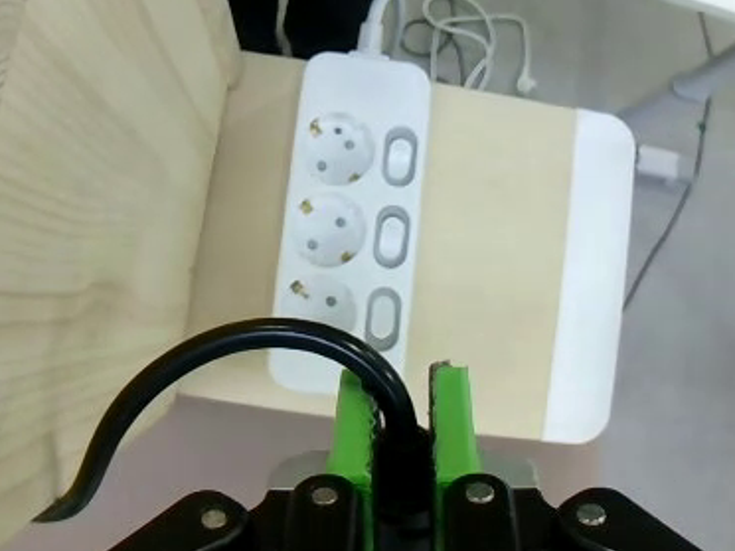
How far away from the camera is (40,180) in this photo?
0.151 metres

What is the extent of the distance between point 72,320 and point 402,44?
1.222 m

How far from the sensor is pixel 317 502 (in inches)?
4.14

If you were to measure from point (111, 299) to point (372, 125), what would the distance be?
182 mm

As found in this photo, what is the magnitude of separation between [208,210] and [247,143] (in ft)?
0.146

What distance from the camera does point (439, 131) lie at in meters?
0.407

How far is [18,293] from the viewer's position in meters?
0.149

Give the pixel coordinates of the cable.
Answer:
(174, 364)

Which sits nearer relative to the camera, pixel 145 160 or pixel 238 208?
pixel 145 160

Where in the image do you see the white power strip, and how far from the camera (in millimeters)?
(348,224), 362 millimeters

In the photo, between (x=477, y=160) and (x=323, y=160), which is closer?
(x=323, y=160)

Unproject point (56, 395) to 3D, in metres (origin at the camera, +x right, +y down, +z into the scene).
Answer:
(-0.087, 0.035, 0.187)

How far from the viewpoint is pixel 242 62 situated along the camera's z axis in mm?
392

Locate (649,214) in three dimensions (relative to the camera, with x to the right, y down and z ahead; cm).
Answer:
(57.4, -11.9, 138.6)

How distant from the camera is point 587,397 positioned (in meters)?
0.404

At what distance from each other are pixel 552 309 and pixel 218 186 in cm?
20.4

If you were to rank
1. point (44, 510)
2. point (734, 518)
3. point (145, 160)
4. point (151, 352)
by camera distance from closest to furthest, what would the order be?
point (44, 510)
point (145, 160)
point (151, 352)
point (734, 518)

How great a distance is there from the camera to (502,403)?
0.402m

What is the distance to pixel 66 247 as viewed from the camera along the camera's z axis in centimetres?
17.9
